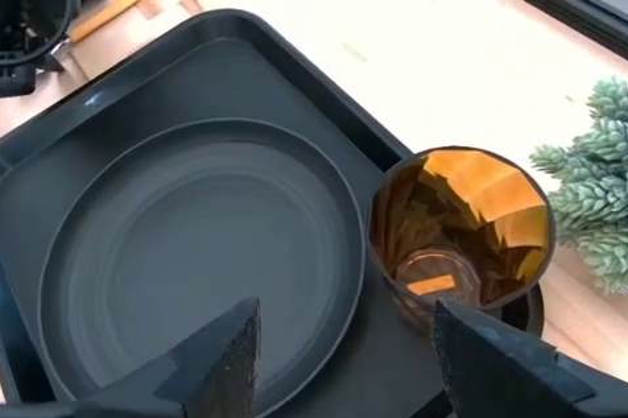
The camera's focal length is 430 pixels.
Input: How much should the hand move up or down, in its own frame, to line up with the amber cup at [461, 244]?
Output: 53mm down.
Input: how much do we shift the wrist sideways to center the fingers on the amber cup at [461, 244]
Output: 93mm to the right.
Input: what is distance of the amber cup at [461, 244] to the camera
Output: 301mm.
